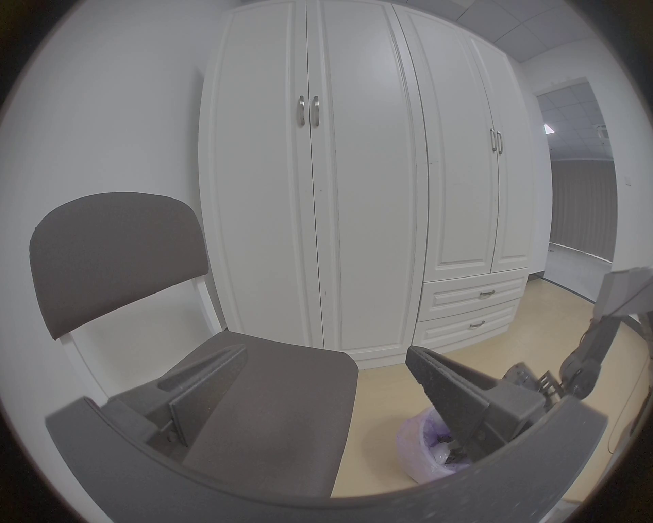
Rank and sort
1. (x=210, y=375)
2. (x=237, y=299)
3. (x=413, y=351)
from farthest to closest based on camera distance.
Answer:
(x=237, y=299) → (x=413, y=351) → (x=210, y=375)

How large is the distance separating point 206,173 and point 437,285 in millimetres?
953

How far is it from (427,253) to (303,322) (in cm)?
54.1

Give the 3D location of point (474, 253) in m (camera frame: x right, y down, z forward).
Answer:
(0.636, -0.038, 0.612)

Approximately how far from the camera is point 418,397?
571 mm

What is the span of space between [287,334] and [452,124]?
3.432 ft

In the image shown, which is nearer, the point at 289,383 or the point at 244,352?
the point at 244,352

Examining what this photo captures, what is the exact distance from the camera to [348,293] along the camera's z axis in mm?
633

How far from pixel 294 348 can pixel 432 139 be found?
2.545 feet

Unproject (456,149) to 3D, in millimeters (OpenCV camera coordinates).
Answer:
(488, -420, 493)

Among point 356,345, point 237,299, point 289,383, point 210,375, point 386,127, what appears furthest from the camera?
point 356,345

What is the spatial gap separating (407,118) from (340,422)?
2.661 feet

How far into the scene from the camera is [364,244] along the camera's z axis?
58.4 centimetres

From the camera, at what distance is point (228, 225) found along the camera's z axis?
547mm

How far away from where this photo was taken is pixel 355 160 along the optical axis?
506 millimetres

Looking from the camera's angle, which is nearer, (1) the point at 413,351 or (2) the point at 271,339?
(1) the point at 413,351

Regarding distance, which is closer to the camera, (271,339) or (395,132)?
(395,132)

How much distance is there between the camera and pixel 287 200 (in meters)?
0.53

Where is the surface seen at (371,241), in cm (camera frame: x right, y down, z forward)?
(15.3, -7.1, 58.2)

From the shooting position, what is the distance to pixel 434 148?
49.4 centimetres

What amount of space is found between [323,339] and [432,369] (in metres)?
0.68

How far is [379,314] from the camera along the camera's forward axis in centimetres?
66.6

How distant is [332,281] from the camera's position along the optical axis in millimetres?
617
